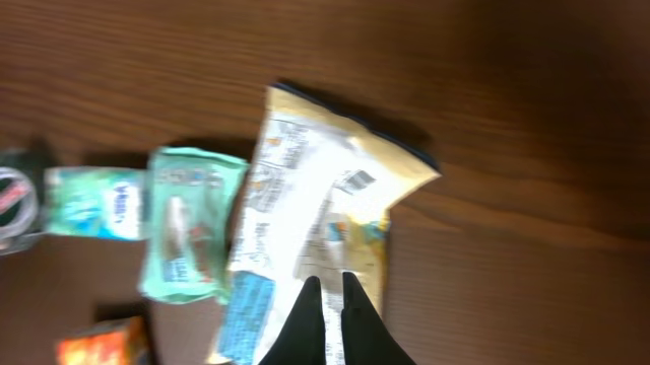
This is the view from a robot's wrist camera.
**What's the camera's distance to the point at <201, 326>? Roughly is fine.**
10 inches.

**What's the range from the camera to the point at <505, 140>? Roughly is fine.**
10 inches.

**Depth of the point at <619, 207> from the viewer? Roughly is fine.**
9 inches.

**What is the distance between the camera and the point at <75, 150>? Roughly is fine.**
11 inches.

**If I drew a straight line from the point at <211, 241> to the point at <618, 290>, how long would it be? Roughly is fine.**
12 inches.

